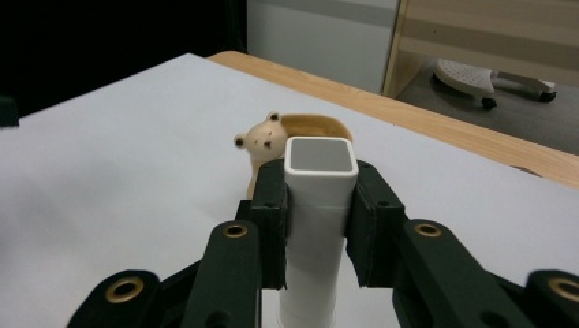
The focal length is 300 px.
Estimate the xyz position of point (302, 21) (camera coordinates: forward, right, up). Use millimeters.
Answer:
(1492, 68, 718)

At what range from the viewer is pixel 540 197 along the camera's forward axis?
0.275m

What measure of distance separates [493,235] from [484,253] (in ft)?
0.075

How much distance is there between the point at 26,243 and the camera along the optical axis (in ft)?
0.811

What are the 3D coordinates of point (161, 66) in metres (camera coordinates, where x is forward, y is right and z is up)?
(0.517, -0.223, 0.170)

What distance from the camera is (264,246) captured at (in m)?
0.066

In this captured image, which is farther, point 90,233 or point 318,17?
point 318,17

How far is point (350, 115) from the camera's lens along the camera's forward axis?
15.22 inches

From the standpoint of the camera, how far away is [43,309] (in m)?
0.206

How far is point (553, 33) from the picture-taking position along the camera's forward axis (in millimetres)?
1003

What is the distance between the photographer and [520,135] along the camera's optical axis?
134.2cm

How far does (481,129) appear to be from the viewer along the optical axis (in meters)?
0.393

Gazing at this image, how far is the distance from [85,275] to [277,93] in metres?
0.314

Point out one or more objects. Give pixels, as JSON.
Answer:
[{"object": "white square tube", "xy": [318, 205]}]

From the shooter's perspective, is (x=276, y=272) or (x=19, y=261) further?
(x=19, y=261)

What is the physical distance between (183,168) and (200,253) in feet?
0.363

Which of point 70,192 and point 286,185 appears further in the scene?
point 70,192

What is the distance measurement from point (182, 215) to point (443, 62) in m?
1.850
